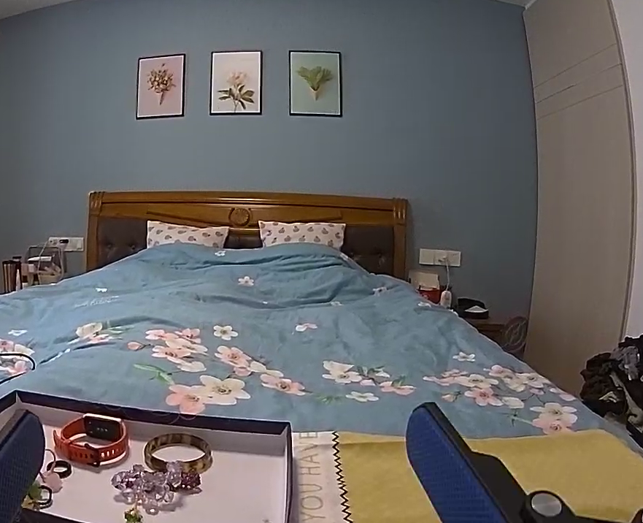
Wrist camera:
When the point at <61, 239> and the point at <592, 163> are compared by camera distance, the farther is the point at <61, 239>.
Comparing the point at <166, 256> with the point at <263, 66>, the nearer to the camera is the point at <166, 256>.
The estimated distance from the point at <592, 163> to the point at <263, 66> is one hundred eighty-eight centimetres.
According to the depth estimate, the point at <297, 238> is two hundred twenty-five centimetres from the camera.
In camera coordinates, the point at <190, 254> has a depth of two hundred ten centimetres.
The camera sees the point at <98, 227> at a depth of two hundred thirty-five centimetres.
